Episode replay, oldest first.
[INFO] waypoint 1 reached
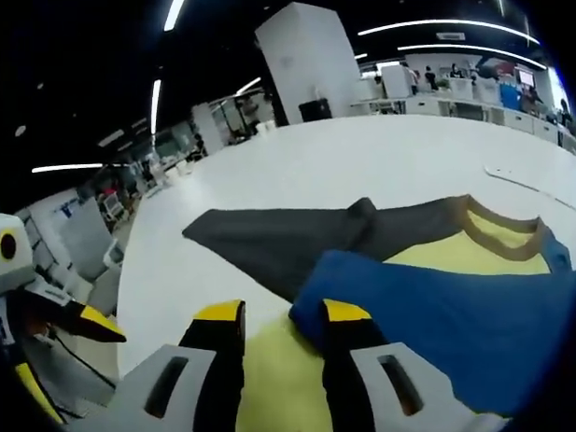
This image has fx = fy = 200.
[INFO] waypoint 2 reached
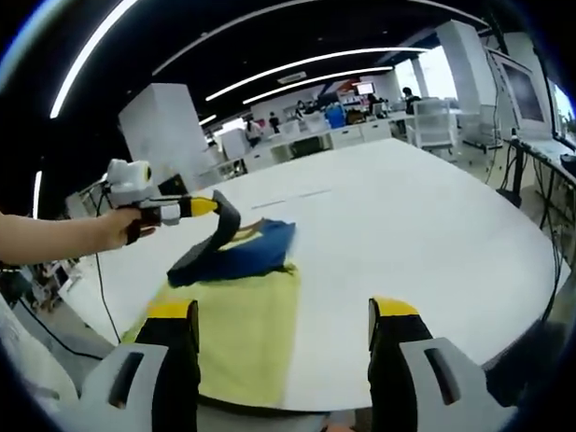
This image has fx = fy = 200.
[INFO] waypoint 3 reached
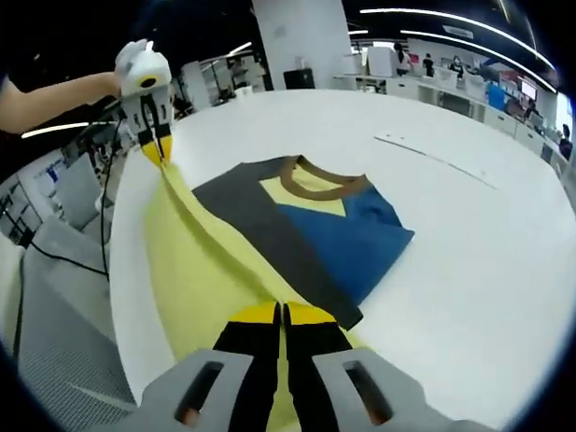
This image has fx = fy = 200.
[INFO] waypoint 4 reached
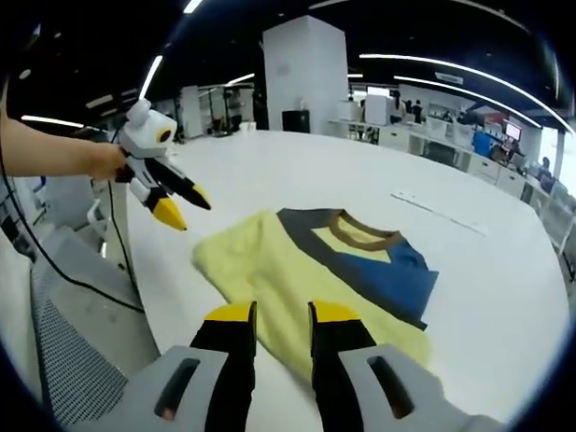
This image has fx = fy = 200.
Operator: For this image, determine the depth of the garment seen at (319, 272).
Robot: around 261 mm
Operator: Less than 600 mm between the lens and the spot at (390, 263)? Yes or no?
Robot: yes
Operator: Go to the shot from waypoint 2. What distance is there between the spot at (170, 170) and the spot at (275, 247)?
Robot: around 3014 mm
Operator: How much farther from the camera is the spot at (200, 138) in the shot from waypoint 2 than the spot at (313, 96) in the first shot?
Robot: 768 mm
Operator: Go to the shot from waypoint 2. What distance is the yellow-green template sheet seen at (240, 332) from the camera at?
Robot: around 244 mm
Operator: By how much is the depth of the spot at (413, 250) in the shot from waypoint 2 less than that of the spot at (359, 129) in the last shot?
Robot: 2331 mm
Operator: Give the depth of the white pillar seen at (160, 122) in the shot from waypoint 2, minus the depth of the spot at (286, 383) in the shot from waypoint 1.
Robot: 2259 mm
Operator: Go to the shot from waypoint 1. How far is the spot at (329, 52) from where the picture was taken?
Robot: around 2072 mm
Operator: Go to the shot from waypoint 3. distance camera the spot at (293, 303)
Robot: around 109 mm
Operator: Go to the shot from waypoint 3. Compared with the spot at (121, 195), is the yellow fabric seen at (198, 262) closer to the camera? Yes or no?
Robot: yes
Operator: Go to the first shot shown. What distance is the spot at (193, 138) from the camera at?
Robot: around 5631 mm
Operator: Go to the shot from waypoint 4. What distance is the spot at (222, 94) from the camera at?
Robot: around 4970 mm
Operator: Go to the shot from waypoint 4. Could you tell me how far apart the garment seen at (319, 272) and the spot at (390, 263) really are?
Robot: around 112 mm
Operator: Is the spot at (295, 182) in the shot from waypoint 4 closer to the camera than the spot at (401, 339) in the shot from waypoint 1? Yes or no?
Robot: no
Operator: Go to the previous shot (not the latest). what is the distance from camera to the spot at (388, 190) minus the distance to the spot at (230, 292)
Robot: around 95 mm
